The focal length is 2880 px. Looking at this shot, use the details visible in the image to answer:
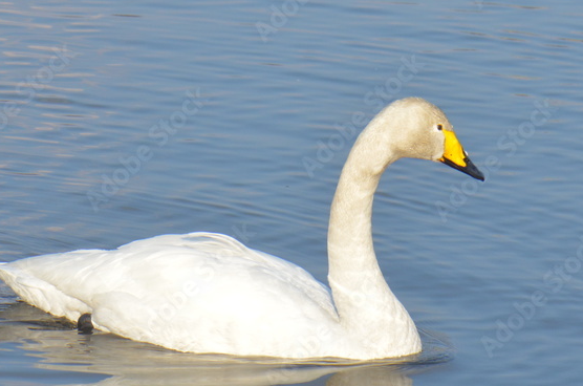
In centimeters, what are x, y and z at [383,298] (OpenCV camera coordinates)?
(49, 56, 1536)

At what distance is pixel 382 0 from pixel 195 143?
29.0 feet

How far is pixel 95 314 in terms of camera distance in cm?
1585

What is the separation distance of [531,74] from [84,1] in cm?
495

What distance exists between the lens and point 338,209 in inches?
609

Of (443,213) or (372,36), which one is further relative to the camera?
(372,36)

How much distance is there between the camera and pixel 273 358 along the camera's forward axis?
15.2 meters

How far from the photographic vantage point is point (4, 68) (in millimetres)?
24356

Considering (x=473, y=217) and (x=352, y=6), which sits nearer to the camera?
(x=473, y=217)

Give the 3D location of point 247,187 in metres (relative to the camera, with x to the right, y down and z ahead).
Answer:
(-0.30, -0.04, 20.14)

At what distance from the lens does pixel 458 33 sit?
2824 cm

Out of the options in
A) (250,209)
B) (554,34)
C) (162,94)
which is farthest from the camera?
(554,34)

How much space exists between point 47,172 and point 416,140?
226 inches

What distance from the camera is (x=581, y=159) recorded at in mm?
21991

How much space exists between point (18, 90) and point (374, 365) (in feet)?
28.6

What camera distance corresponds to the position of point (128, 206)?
1946 centimetres

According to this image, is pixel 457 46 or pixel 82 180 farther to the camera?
pixel 457 46

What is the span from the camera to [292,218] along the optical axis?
19.5m

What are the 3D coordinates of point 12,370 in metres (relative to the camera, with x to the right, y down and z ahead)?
(-1.41, 0.90, 14.56)

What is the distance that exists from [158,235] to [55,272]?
67.6 inches

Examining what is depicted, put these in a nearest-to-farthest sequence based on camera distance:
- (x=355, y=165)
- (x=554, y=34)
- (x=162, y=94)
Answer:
(x=355, y=165) < (x=162, y=94) < (x=554, y=34)

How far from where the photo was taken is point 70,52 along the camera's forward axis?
25454 mm

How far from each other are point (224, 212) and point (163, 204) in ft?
1.59
